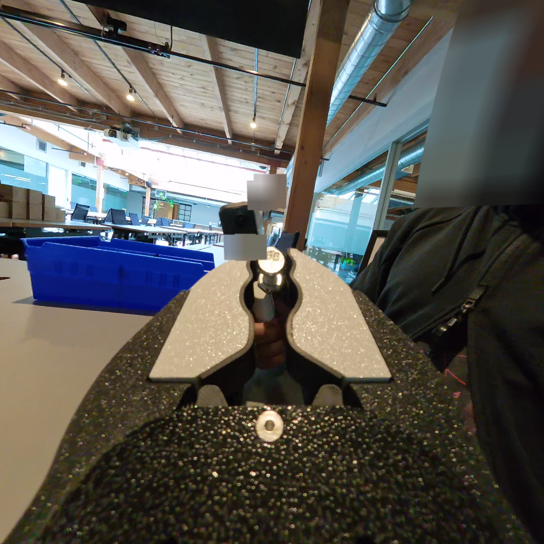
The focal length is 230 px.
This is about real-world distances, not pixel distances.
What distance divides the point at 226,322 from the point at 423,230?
0.341 metres

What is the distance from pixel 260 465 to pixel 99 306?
46.2 cm

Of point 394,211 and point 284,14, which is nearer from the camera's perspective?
point 284,14

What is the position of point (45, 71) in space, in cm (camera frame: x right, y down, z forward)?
(-426.1, -376.1, 428.8)

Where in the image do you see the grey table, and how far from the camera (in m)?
[59, 353], 0.259 m

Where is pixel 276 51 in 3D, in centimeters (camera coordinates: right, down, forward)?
(4.0, -178.1, 184.3)

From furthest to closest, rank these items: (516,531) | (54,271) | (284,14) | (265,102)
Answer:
1. (265,102)
2. (284,14)
3. (54,271)
4. (516,531)

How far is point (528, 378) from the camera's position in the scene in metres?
0.173

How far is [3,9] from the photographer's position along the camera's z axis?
2.629 meters

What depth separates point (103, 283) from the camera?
0.393 metres

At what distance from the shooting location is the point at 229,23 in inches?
70.31

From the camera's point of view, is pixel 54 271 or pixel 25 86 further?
pixel 25 86

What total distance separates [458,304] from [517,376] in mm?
76

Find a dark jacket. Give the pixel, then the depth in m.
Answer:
(471,294), 0.230 m

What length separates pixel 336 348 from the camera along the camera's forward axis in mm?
72

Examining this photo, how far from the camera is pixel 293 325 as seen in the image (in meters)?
0.080

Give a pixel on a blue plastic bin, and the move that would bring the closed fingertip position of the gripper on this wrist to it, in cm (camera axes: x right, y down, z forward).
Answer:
(118,273), offset (-26.4, 1.3, 24.7)

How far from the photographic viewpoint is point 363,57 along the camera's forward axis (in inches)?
79.52

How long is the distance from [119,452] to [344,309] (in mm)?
75

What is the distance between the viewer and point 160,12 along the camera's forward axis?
1.793m
